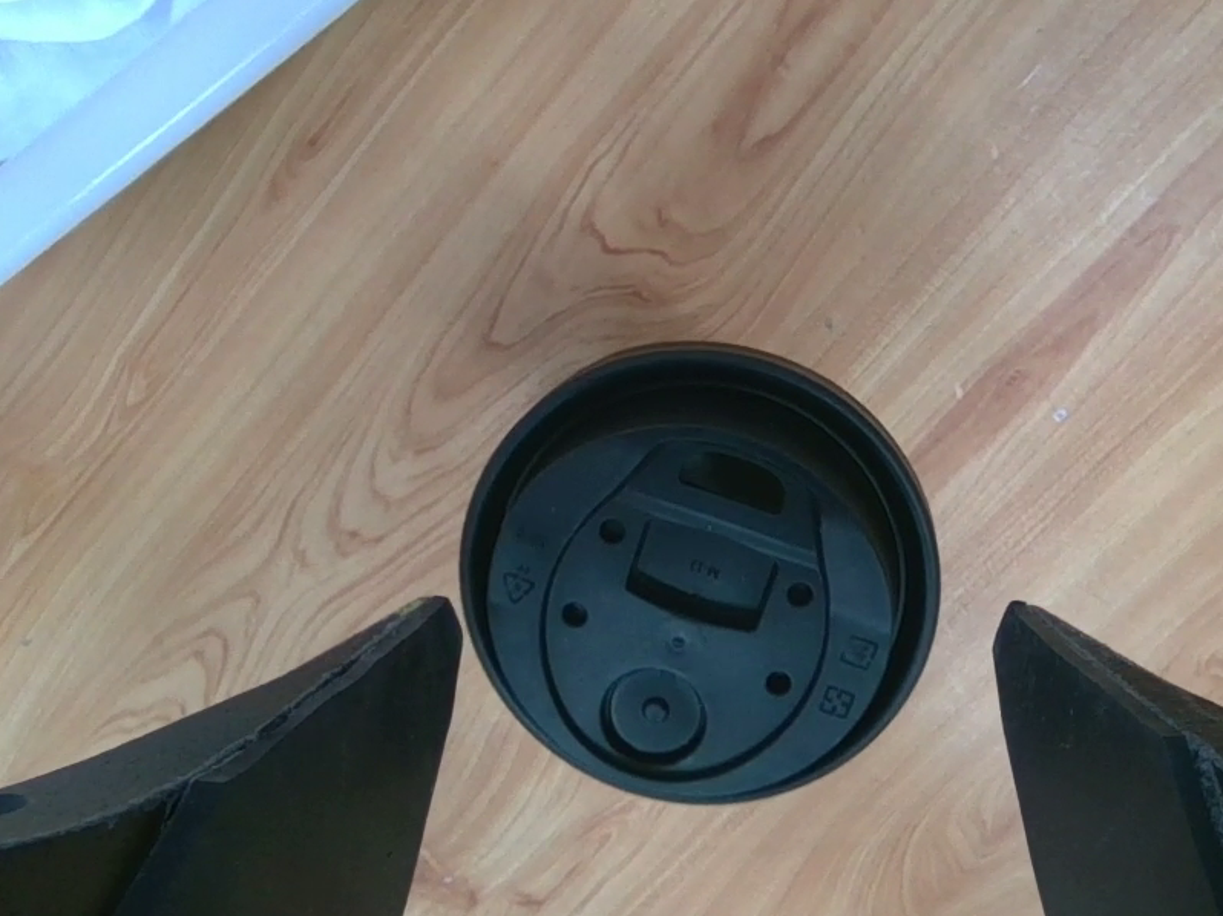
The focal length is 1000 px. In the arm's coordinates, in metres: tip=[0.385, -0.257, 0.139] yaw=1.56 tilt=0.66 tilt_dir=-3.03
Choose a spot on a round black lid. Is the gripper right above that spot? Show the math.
Round black lid: pixel (699, 573)
Going straight down, the gripper lands at: (740, 586)
Gap right in the picture: about -0.007 m
Gap up in the picture: about 0.002 m
Picture right, in the arm's axes = (cos(yaw), sin(yaw)) = (cos(1.56), sin(1.56)) = (0.011, 1.000)
Picture up, in the arm's axes = (-sin(yaw), cos(yaw)) = (-1.000, 0.011)
Move = gap right * picture right + gap up * picture up = -0.007 * (0.011, 1.000) + 0.002 * (-1.000, 0.011) = (-0.002, -0.007) m
Goal = tip + move = (0.385, -0.257) + (-0.002, -0.007) = (0.383, -0.264) m
Length of the move = sqrt((-0.002)^2 + (-0.007)^2) = 0.007 m
Lined up (within 0.02 m)? 0.007 < 0.02, so yes
